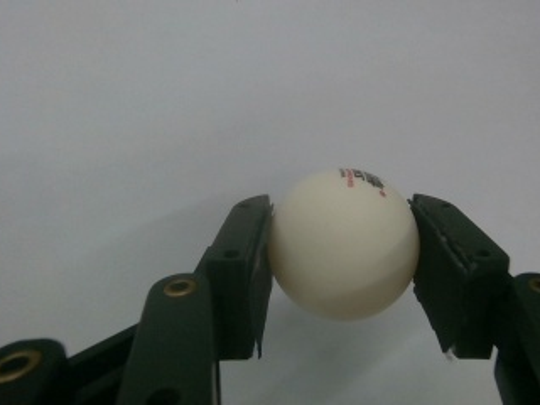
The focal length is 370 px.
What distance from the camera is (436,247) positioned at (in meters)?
0.070

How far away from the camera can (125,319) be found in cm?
13.4

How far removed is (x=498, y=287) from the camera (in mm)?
59

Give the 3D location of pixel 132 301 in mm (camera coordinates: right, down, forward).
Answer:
(-50, 36, 138)

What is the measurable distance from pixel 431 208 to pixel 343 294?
28 mm

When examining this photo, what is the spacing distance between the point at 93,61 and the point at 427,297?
0.202 metres

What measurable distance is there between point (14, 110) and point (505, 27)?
329 mm

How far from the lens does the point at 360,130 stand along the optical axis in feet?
0.637

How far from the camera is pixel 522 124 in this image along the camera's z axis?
0.210 m

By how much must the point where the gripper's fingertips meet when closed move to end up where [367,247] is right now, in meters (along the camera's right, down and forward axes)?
(-0.002, 0.002, -0.040)

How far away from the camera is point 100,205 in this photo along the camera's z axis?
158 millimetres

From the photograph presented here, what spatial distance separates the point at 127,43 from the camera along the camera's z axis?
0.211m

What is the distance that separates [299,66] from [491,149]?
0.121 m

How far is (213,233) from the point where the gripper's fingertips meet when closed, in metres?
0.063

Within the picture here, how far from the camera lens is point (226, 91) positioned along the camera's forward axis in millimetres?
199

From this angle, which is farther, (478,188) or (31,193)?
(478,188)

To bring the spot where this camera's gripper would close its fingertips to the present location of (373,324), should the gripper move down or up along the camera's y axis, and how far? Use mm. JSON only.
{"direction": "down", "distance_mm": 41}

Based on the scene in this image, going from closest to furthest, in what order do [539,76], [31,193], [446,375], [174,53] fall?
[446,375]
[31,193]
[174,53]
[539,76]

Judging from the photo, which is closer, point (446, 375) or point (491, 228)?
point (446, 375)

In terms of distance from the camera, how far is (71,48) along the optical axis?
204mm

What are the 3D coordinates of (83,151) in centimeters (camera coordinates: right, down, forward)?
(-8.3, -2.3, 17.1)

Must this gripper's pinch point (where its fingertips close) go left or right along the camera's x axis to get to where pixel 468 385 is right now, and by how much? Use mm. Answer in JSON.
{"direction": "right", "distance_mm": 53}

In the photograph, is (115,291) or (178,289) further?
(115,291)

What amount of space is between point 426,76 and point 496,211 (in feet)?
0.330

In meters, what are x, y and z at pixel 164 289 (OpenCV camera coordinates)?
(-0.018, 0.015, 0.066)

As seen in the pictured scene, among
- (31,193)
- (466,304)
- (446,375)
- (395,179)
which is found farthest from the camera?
(395,179)

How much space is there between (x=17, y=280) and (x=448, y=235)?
0.475 feet
